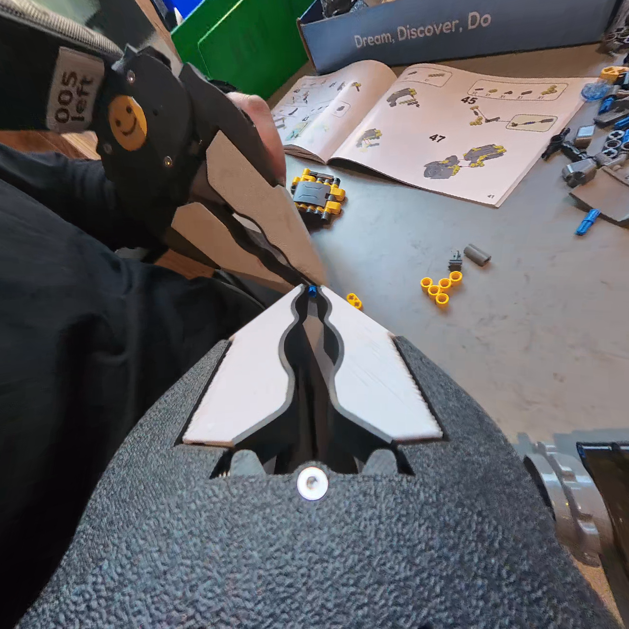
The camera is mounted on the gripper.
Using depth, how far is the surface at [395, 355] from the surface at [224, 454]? 59 millimeters.
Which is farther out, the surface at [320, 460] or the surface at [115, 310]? The surface at [115, 310].
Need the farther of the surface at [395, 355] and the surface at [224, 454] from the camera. The surface at [395, 355].
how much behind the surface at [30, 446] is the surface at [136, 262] 135 millimeters.
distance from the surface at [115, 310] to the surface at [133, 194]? 105 millimeters.
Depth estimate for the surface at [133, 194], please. 159 millimeters.
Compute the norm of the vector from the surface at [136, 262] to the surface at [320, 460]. 269 millimeters.
